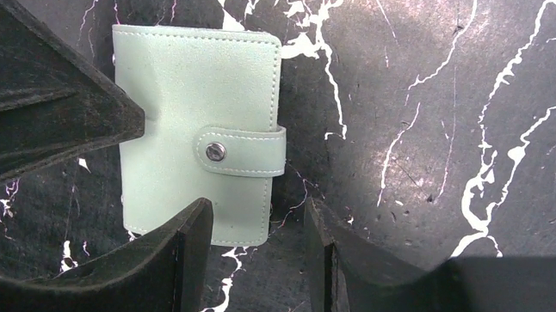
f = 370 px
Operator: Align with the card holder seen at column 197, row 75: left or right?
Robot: left
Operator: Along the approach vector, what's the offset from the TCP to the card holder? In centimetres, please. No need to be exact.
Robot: 5
